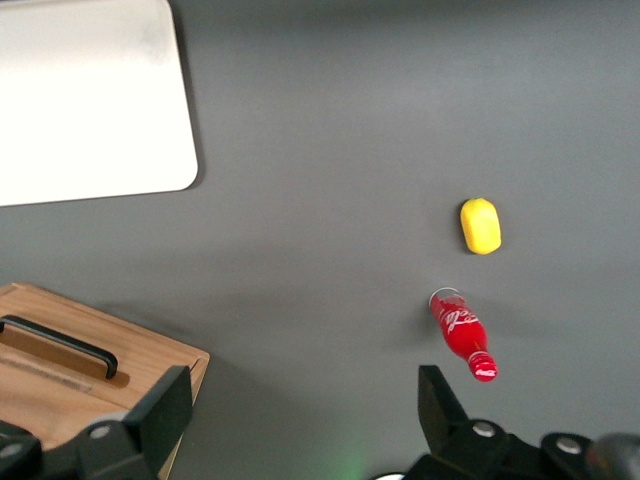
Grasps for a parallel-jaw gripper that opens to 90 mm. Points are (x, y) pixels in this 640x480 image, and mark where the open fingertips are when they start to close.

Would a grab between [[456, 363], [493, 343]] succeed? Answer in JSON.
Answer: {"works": true}

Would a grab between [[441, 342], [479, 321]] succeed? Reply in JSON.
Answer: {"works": false, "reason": "misses"}

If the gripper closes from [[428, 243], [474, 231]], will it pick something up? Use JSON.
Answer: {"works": false, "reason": "finger_hits_object"}

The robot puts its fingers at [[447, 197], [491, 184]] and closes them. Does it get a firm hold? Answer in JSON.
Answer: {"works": false, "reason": "slips"}

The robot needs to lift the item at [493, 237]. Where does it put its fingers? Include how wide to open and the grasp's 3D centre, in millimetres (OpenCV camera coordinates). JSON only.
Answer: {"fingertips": [[469, 254], [495, 201]], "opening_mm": 84, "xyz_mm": [229, -17, 557]}

